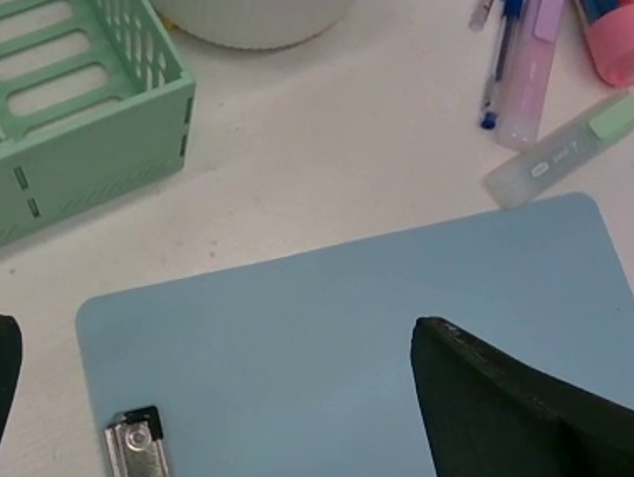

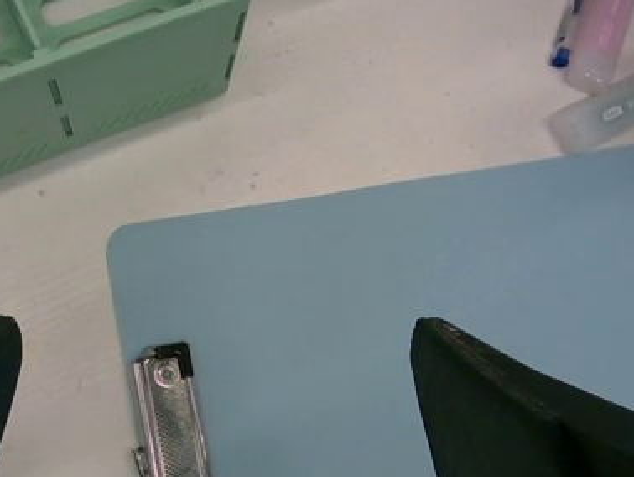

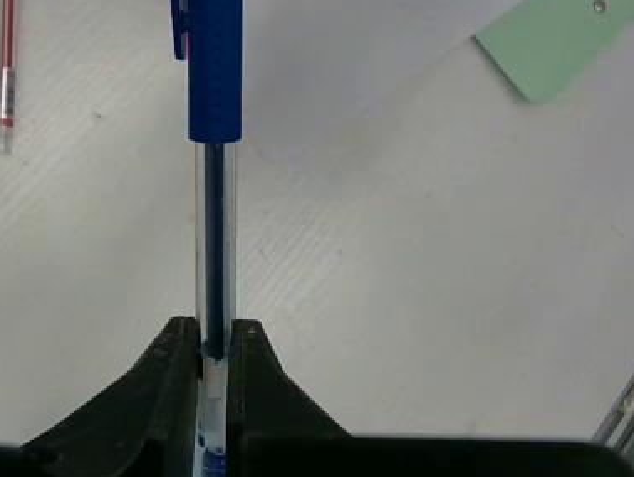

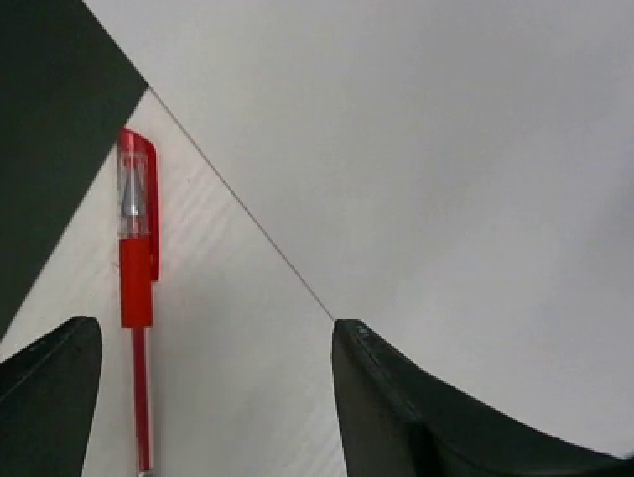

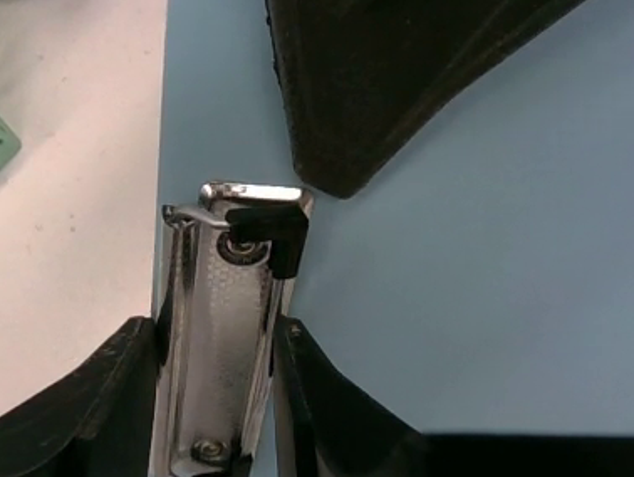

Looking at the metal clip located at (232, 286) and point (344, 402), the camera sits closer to point (344, 402).
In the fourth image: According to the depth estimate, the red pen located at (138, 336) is 0.21 m from the camera.
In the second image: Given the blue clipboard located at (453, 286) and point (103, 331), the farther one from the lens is the blue clipboard located at (453, 286).
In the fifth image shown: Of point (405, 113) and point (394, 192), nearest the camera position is point (405, 113).
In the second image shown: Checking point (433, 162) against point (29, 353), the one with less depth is point (29, 353).
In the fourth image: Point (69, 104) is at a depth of 0.21 m.
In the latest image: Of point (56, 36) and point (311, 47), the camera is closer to point (311, 47).
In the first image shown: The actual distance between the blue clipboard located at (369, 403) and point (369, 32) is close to 0.22 m.
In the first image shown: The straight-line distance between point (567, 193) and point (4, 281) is 0.32 m.
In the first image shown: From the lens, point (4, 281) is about 0.31 m away.
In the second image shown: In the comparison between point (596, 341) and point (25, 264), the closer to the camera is point (25, 264).
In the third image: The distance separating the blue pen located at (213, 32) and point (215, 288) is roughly 0.05 m.
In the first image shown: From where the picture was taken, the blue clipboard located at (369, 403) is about 0.34 m away.
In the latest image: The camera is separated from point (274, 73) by 0.12 m.
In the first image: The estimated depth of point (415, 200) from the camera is 0.38 m.
